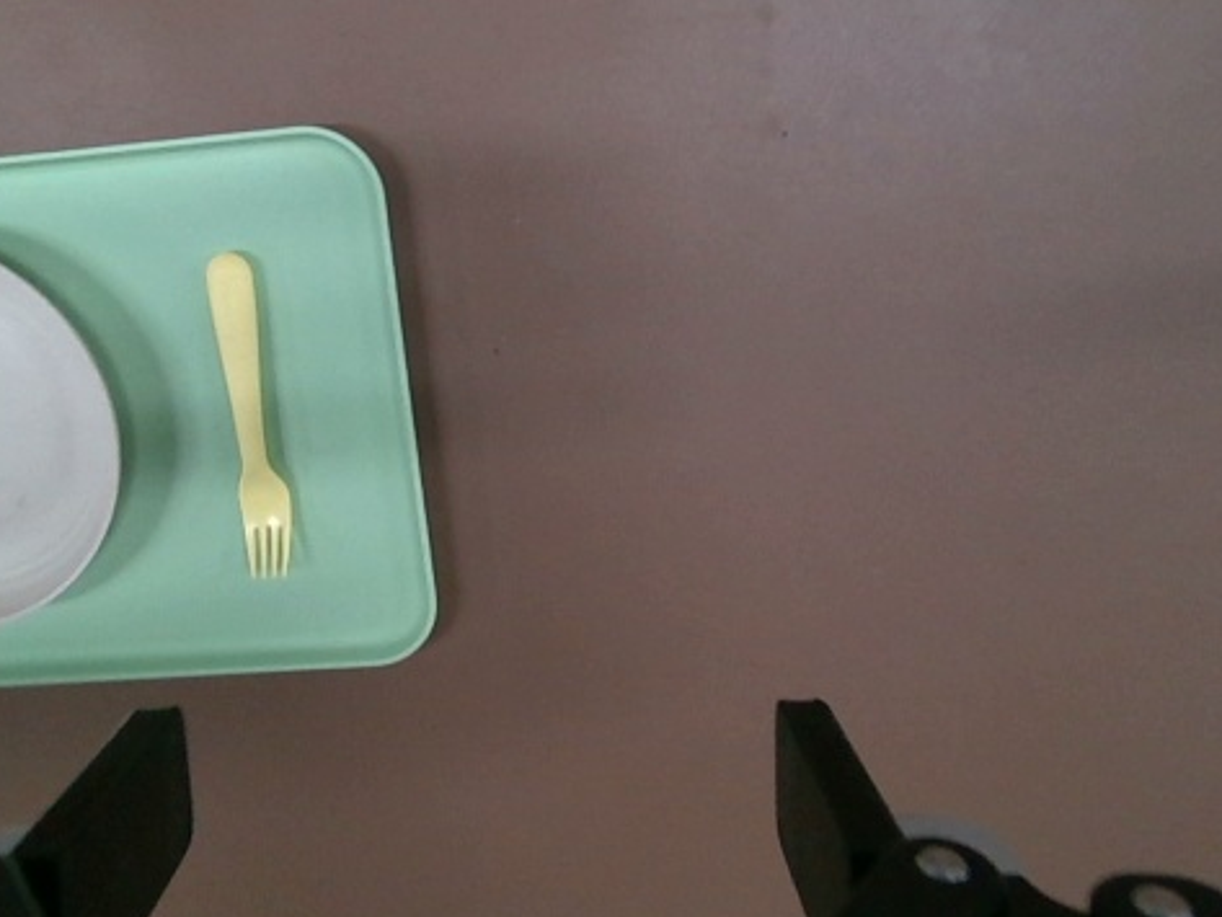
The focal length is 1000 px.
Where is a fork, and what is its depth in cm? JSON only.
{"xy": [264, 497], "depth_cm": 49.0}
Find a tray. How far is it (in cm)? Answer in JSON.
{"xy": [114, 231], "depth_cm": 46.5}
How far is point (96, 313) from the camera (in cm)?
47.5
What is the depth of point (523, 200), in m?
0.454
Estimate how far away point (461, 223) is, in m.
0.457
